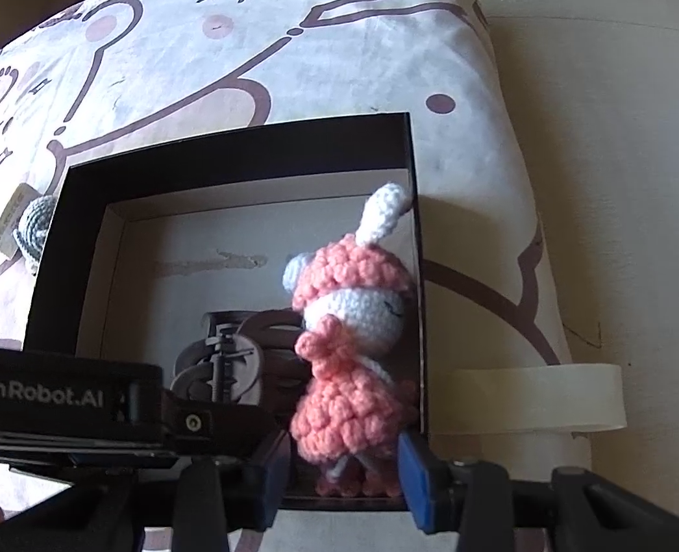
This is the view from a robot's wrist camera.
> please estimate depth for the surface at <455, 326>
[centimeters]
24.3 cm
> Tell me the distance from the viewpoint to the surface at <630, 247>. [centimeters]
41.1 cm
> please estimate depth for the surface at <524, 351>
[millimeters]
235 mm
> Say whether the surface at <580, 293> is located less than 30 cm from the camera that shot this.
nope
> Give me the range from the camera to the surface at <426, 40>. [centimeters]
33.4 cm
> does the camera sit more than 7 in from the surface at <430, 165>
yep
